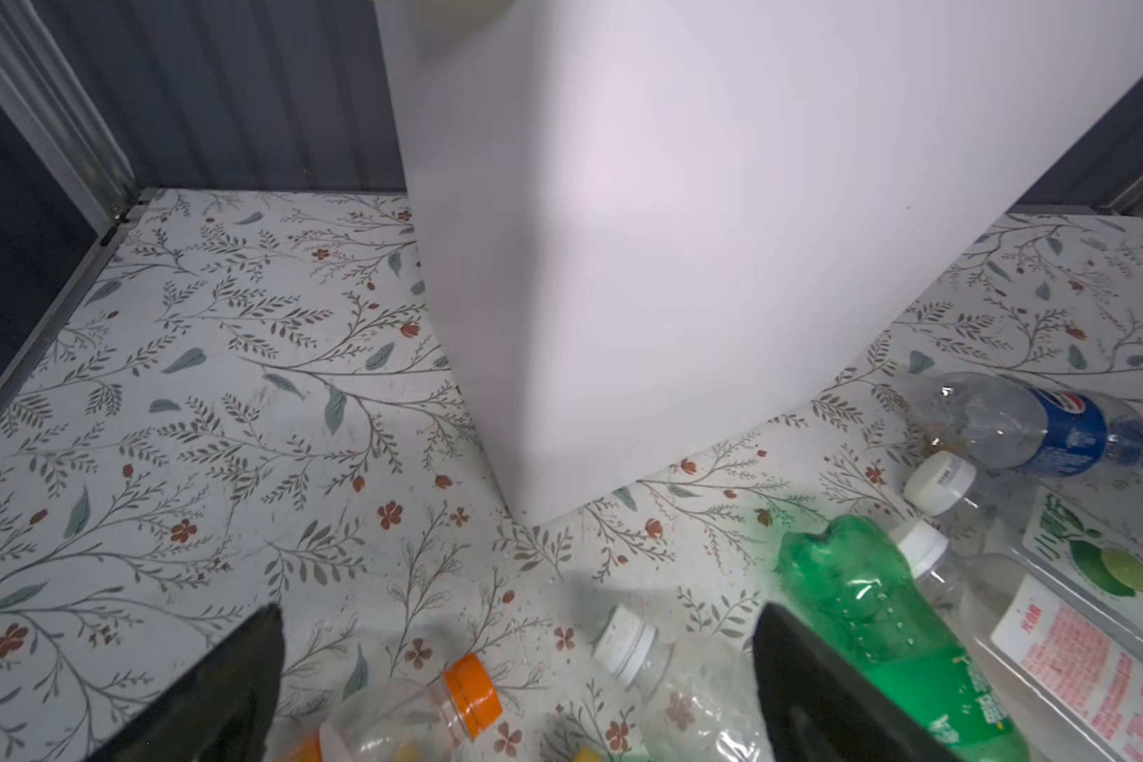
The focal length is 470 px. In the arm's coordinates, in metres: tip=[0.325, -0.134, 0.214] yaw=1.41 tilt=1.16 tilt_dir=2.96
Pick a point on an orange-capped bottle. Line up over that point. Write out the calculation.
Orange-capped bottle: pixel (396, 733)
Where the gripper would land: (496, 721)
Offset right in the picture: about -0.044 m
Offset up in the picture: about -0.005 m
Picture right, in the arm's axes = (cos(yaw), sin(yaw)) = (cos(1.41), sin(1.41)) = (0.160, 0.987)
Picture up, in the arm's axes = (-sin(yaw), cos(yaw)) = (-0.987, 0.160)
Move = offset right * picture right + offset up * picture up = -0.044 * (0.160, 0.987) + (-0.005) * (-0.987, 0.160) = (-0.002, -0.044) m
New position = tip + move = (0.325, -0.134) + (-0.002, -0.044) = (0.323, -0.178) m
Length of the move = sqrt((-0.002)^2 + (-0.044)^2) = 0.044 m
Lined up before moving (within 0.02 m)? 0.044 >= 0.02, so no
